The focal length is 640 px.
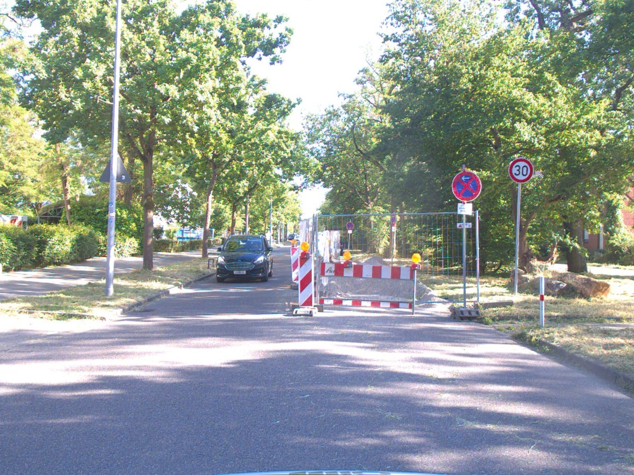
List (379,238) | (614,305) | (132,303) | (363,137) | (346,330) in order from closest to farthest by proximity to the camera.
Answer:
(346,330)
(614,305)
(132,303)
(363,137)
(379,238)

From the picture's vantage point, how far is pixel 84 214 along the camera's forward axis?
35451 millimetres

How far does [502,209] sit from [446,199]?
2297 millimetres

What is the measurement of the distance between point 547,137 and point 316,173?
117ft

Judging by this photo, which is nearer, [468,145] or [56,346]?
[56,346]

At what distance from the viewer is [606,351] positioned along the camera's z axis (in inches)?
324

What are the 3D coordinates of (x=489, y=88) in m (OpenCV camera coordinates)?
(5.36, -4.43, 19.99)

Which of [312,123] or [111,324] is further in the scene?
[312,123]

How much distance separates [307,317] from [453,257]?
61.1ft

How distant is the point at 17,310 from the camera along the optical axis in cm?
1251

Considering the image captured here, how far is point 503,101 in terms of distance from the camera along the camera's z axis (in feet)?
70.6

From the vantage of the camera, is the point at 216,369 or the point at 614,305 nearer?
the point at 216,369

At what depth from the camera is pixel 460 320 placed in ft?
41.4

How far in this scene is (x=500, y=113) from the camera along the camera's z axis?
64.4 feet

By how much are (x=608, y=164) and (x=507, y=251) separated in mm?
8025

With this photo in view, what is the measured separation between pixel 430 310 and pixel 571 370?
20.7 ft

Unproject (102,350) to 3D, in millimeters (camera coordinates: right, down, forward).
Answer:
(-3043, 1530, 9047)

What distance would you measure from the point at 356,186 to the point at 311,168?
36.7 feet

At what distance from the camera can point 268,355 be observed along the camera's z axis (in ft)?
27.5

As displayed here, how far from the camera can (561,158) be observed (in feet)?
75.2

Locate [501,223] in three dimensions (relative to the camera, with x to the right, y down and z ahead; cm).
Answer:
(819, -59, 2849)

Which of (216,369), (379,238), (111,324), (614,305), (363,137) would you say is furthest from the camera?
(379,238)

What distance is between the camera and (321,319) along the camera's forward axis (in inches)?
487
